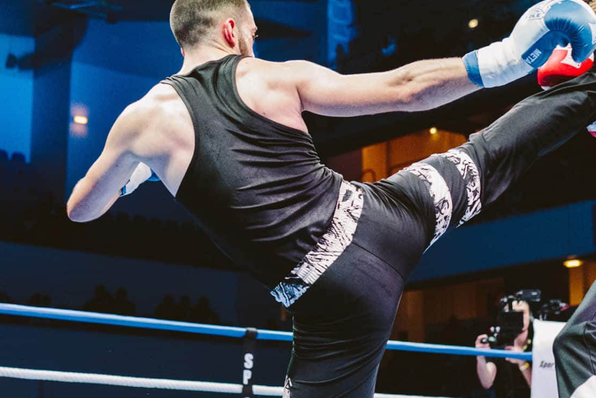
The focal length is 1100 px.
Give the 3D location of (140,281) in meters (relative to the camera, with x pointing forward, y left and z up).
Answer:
(15.57, 2.25, -1.17)

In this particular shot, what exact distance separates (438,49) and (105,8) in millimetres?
4434

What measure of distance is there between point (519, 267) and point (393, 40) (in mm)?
3854

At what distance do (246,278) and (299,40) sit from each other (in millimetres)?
3969

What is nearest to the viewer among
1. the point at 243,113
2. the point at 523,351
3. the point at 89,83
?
the point at 243,113

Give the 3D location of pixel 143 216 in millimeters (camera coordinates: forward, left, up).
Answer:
(16906, 2402, -277)

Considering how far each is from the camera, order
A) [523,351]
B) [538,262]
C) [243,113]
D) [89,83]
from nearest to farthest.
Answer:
[243,113], [523,351], [538,262], [89,83]

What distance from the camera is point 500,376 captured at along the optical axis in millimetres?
7878

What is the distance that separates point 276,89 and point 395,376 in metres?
11.1

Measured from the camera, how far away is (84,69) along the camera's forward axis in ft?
56.1

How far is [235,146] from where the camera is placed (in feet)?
6.42

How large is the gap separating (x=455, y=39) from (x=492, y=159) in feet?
42.7

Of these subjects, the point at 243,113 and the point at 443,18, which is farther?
the point at 443,18

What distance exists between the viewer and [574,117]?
203cm

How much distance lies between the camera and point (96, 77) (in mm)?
17180

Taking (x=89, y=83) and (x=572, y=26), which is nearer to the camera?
(x=572, y=26)

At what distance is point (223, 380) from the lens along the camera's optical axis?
1377 centimetres

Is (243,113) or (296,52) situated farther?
(296,52)

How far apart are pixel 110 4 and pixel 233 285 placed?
5.06m

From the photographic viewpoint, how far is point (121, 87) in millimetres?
17506

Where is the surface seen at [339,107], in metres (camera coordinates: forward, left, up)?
(1.94, -0.07, 0.16)

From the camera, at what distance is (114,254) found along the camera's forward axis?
15.4 m

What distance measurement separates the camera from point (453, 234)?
1538cm
